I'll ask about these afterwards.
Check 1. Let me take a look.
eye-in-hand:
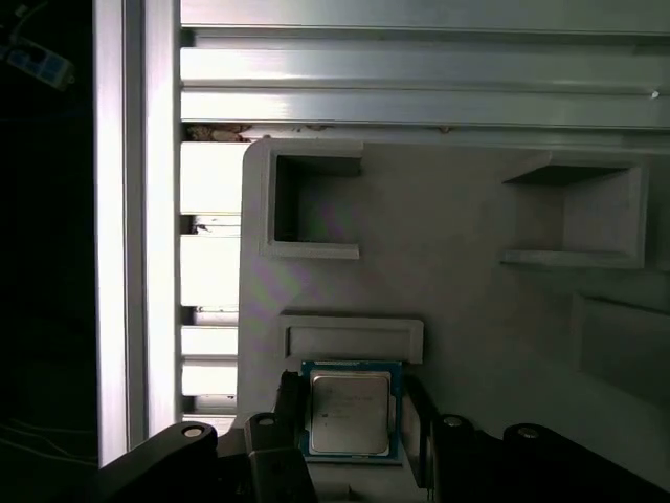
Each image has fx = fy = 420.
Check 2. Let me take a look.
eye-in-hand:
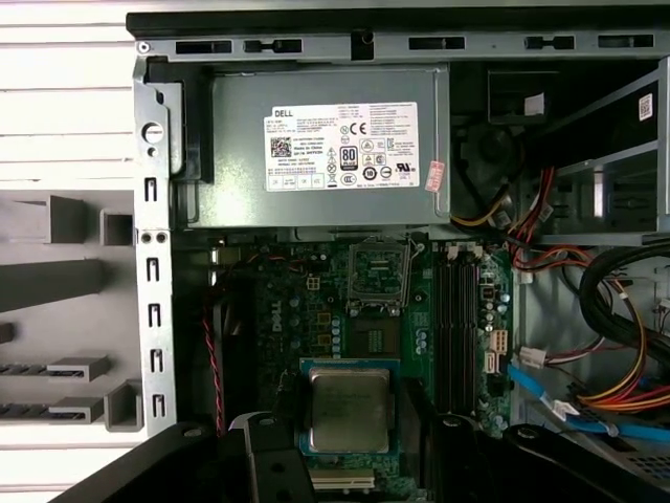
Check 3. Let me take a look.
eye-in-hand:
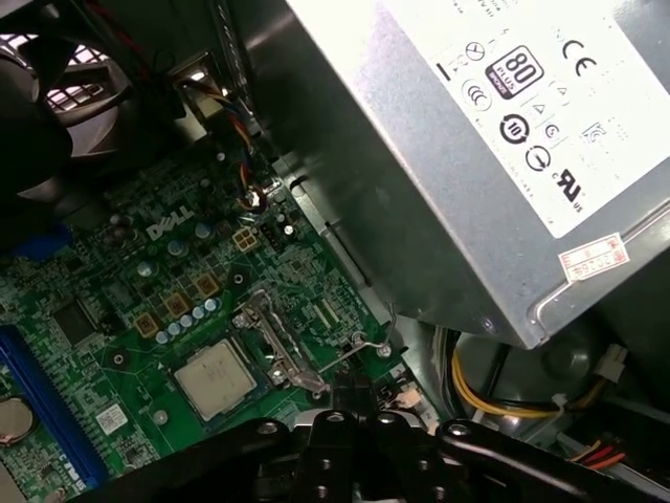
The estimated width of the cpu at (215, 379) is 1.3 in.
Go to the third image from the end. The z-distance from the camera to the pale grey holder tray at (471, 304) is 6.9 in.
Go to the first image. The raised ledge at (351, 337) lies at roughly 6.5 in from the camera.
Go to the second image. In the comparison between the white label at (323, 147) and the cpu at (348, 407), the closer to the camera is the cpu.
